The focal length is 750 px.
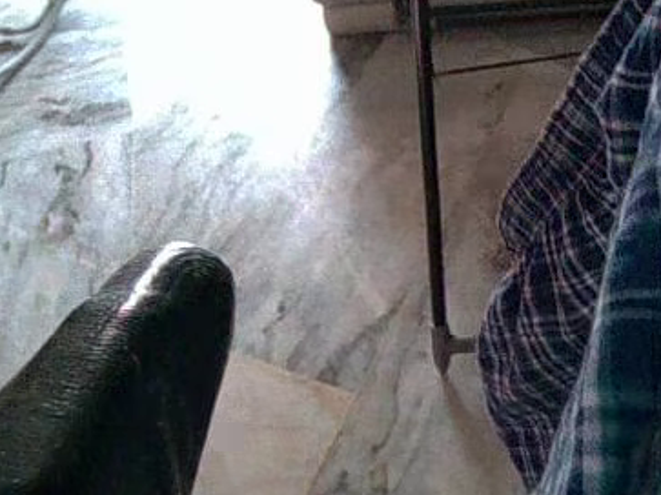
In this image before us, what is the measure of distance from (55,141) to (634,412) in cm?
132.9

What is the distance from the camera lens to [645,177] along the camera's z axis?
0.10 m

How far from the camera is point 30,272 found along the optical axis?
1100 mm

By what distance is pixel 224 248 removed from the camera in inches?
42.66

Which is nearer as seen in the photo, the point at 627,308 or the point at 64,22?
the point at 627,308

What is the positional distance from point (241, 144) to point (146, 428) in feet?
3.90

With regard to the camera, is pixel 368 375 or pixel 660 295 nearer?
pixel 660 295

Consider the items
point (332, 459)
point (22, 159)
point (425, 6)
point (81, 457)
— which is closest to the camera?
point (81, 457)

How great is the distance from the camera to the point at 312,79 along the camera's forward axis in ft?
4.41

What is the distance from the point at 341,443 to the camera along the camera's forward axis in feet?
2.81

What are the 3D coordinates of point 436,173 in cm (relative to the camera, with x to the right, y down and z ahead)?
(11.3, -7.9, 77.6)

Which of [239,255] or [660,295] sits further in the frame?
[239,255]

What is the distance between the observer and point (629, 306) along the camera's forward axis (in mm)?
91

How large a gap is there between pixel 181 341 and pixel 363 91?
1.25 metres

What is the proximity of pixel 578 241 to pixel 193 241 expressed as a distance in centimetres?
91.0

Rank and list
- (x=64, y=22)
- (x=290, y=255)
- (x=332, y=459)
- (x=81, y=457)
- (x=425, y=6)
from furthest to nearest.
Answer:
1. (x=64, y=22)
2. (x=290, y=255)
3. (x=332, y=459)
4. (x=425, y=6)
5. (x=81, y=457)

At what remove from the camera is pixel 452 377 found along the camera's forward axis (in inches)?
35.19

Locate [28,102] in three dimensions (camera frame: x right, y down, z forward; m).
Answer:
(-0.532, -0.259, 1.391)

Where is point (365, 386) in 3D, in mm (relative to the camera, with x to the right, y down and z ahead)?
(44, 168, 901)

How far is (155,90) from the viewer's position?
1.37 m

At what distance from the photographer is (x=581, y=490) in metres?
0.09

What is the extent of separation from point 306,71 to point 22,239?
1.815 ft

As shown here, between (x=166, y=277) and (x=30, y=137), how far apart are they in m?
1.34
